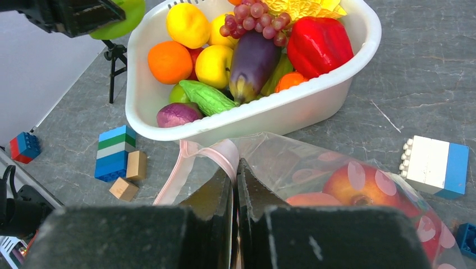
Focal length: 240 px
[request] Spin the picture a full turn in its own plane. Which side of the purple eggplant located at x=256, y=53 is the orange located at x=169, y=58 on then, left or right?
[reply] left
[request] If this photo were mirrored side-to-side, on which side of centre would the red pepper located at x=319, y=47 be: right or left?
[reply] left
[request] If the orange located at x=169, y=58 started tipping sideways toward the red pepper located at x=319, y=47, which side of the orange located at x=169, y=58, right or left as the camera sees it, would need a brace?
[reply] right
